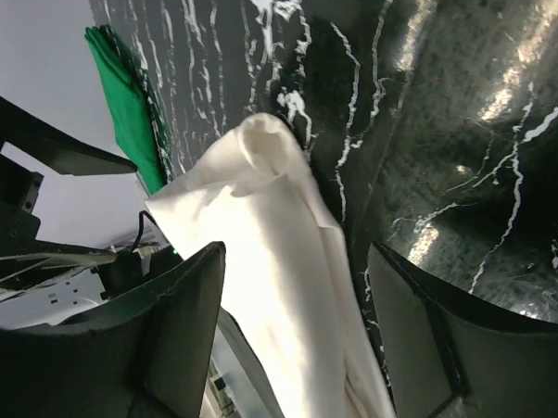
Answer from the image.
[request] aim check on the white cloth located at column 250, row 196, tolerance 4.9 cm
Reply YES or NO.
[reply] YES.
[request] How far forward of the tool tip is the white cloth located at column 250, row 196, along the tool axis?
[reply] Approx. 3.9 cm.
